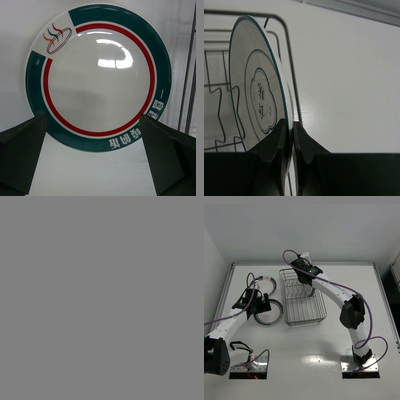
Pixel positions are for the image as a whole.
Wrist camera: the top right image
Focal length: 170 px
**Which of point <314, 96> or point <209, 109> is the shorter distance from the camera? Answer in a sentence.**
Point <209, 109> is in front.

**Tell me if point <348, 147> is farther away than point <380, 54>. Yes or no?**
No.

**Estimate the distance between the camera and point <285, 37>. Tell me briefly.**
Approximately 37.4 centimetres.

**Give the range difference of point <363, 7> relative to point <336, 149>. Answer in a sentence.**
That's about 9.7 centimetres.

